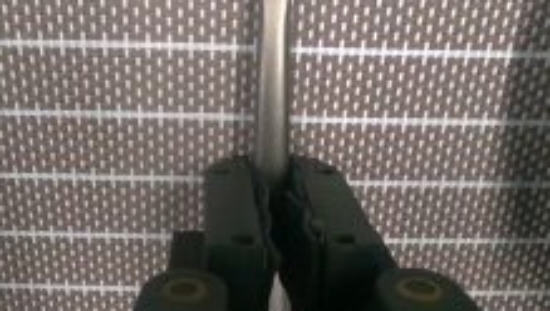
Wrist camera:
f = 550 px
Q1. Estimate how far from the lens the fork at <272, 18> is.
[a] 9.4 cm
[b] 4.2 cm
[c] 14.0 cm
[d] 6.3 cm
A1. [a] 9.4 cm

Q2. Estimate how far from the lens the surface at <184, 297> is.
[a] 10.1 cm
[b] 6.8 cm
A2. [b] 6.8 cm

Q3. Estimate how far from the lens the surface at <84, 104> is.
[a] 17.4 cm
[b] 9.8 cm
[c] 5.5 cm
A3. [b] 9.8 cm

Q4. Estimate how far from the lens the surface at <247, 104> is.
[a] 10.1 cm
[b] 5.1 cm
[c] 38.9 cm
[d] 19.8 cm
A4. [a] 10.1 cm

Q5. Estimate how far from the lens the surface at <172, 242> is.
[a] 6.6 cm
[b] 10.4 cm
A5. [b] 10.4 cm

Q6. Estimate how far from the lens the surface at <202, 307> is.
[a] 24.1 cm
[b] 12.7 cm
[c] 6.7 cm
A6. [c] 6.7 cm

